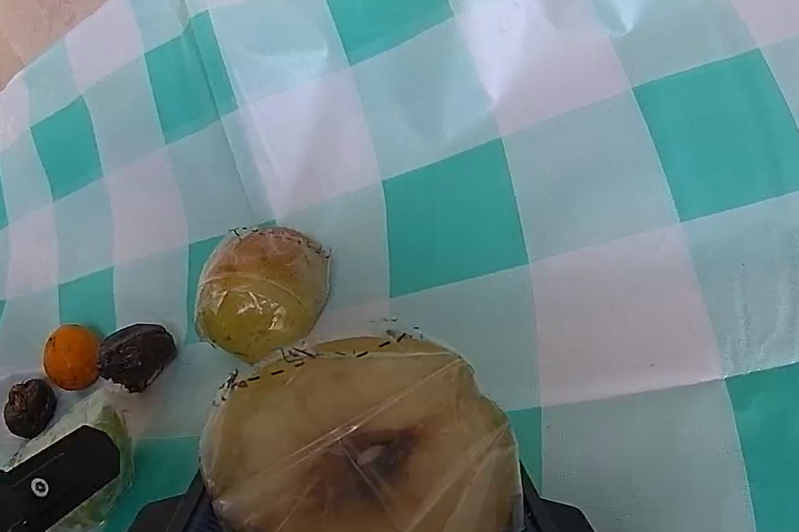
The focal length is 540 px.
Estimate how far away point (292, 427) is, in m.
0.102
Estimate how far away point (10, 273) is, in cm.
33.2
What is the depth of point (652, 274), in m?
0.158
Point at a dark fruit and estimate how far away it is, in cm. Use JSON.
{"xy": [132, 356], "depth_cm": 24.0}
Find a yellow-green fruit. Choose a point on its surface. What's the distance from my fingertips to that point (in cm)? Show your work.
Where the fingertips would meet: pixel (365, 472), depth ~ 12.9 cm
Yellow-green fruit: pixel (262, 286), depth ~ 21.4 cm
Forward = object depth - fingertip depth = 21.4 - 12.9 = 8.5 cm
Right of the fingertips ~ -4.1 cm
Down from the fingertips ~ -5.2 cm
Straight-line distance = sqrt(forward**2 + right**2 + down**2) = sqrt(8.5**2 + (-4.1)**2 + (-5.2)**2) = 10.8 cm
